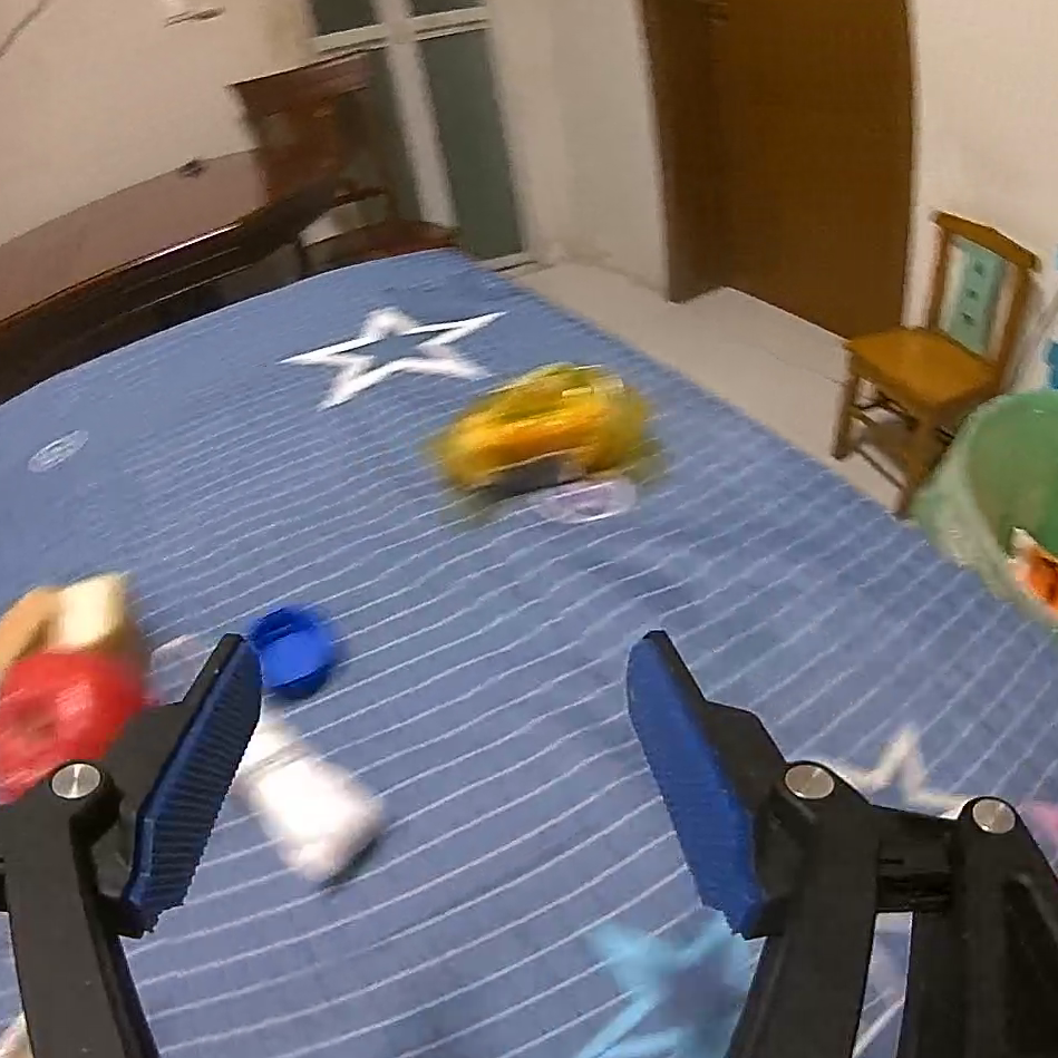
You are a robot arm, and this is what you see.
Query: To pass between the blue cap at (292, 650) and the yellow wrapper without going around either, which side of the blue cap at (292, 650) should the fingers skim past, left or right?
Result: Right.
Query: If the yellow wrapper and the white bottle at (312, 806) swapped places, would the yellow wrapper end up farther left in the picture?
Result: Yes.
Query: Which way should the blue cap at (292, 650) slide to get farther from the centre of the photo, left or right?
Result: Left.
Query: If a portrait-mode effect kept the foreground crisp and blurred the background, which of the white bottle at (312, 806) or the yellow wrapper would end up blurrier?
Result: The yellow wrapper.
Query: A horizontal line sweeps up the photo from the bottom edge. Which of the yellow wrapper or the white bottle at (312, 806) does it touch first?
Result: The white bottle.
Query: First claim: the white bottle at (312, 806) is closer to the camera than the yellow wrapper. Second claim: the yellow wrapper is closer to the camera than the white bottle at (312, 806). Which should be accepted, the first claim or the second claim?
Result: The first claim.
